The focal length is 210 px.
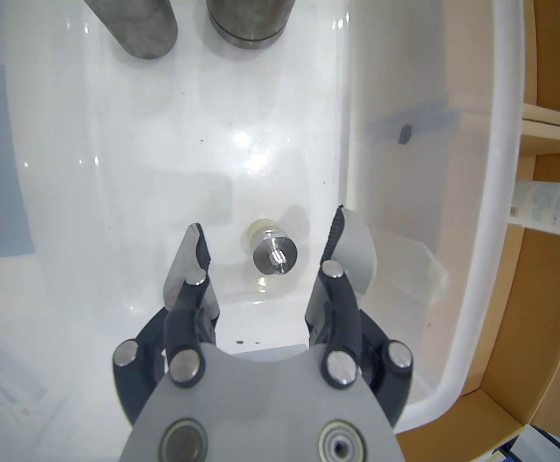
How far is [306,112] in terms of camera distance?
0.483ft

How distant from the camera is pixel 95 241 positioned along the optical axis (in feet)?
0.466

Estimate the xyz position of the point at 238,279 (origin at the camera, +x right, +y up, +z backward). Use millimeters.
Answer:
(-26, -45, -167)

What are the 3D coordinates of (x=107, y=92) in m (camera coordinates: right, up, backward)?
(-0.102, 0.082, -0.124)

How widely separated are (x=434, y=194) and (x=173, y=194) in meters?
0.152

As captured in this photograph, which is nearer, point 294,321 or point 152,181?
point 152,181

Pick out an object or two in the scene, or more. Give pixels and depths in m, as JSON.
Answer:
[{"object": "small stubby metal cylinder", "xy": [273, 255], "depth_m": 0.117}]

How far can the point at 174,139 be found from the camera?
0.137m

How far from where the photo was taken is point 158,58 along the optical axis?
0.125 m

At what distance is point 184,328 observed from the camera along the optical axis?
0.068m

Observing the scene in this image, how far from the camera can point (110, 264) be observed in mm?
148

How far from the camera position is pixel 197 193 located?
147 mm

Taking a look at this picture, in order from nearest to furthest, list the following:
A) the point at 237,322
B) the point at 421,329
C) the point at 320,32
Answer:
the point at 421,329, the point at 320,32, the point at 237,322

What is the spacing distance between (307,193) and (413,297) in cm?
9.5

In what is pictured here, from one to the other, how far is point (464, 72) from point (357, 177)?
0.084m

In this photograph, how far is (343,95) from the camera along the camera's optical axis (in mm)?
148

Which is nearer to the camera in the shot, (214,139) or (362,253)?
(362,253)
